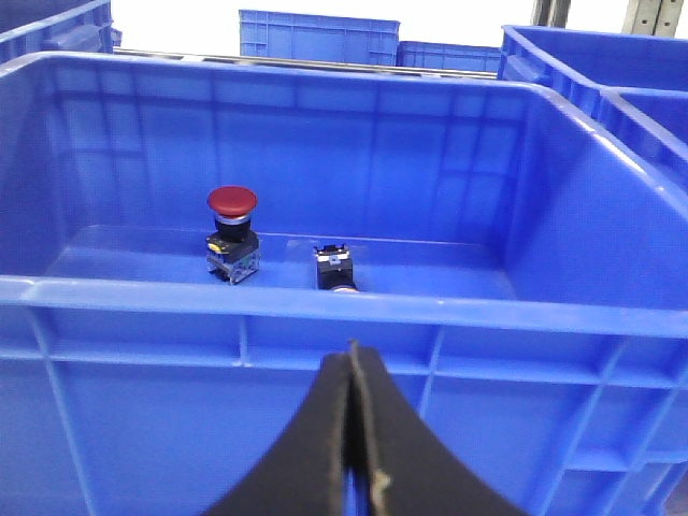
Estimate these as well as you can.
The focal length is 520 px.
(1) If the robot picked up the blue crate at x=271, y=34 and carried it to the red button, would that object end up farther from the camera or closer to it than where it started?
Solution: Closer
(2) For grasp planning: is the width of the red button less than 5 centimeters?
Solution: Yes
